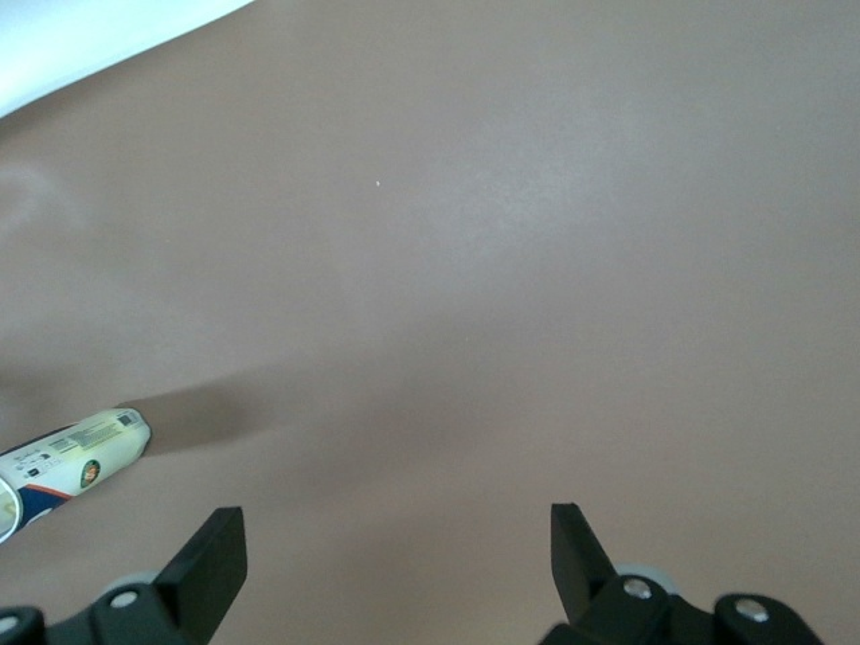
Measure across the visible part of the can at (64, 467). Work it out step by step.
Actual span ≈ 6.8 cm
Opposite edges: (45, 436), (80, 493)
Span in the image = √((80 - 45)² + (493 - 436)²) = 67 px
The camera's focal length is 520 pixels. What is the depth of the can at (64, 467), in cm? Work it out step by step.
Depth = focal length × actual span / span in the image = 520 × 6.8 / 67 = 52.8 cm
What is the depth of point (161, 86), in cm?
60.2
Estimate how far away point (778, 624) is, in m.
0.092
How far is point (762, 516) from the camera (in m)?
0.634
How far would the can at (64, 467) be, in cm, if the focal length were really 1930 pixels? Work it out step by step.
Depth = focal length × actual span / span in the image = 1930 × 6.8 / 67 = 195.9 cm
